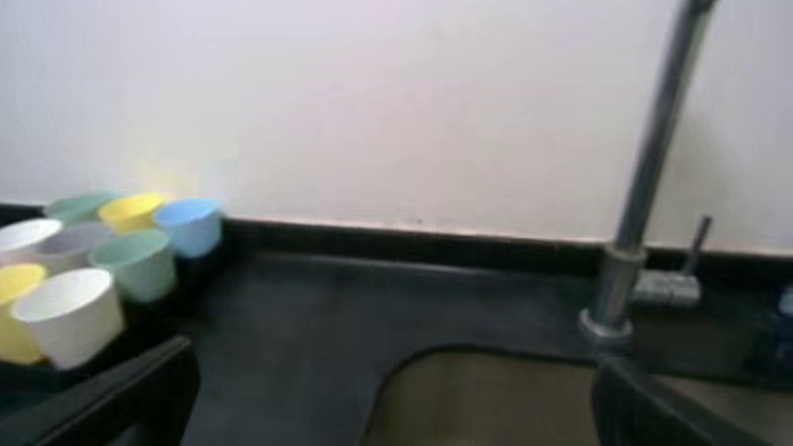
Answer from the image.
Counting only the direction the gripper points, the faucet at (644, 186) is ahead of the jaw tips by 26.6 cm.
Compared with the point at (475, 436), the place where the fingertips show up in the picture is higher.
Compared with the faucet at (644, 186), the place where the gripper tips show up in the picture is lower.
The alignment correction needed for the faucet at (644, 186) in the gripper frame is 21.6 cm right and 6.1 cm down.
